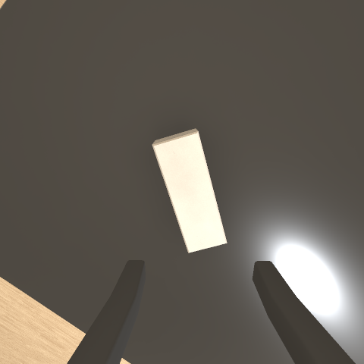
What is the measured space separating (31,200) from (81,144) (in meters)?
0.08

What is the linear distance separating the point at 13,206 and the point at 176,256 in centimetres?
17.1

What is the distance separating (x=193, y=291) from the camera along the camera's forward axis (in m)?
0.25

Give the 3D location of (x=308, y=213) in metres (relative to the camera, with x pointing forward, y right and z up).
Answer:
(0.219, 0.129, -0.033)

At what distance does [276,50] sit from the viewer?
17.1cm

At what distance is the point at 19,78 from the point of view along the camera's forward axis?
0.573ft

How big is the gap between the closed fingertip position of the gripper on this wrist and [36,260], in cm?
20.7

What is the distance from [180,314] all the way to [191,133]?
219mm

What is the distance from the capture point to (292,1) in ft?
0.53

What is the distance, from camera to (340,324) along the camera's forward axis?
27.0 cm

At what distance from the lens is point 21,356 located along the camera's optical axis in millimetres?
1319

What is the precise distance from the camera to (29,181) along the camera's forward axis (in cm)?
20.3

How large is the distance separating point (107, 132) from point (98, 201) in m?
0.07

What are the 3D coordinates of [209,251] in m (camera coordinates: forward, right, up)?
(0.232, 0.029, -0.075)

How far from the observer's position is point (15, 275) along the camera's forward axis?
23.7 centimetres

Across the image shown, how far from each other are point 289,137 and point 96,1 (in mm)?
189

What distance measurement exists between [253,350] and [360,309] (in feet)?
0.47

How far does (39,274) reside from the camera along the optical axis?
9.34 inches

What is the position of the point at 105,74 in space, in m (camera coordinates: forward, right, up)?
(0.174, -0.062, 0.088)
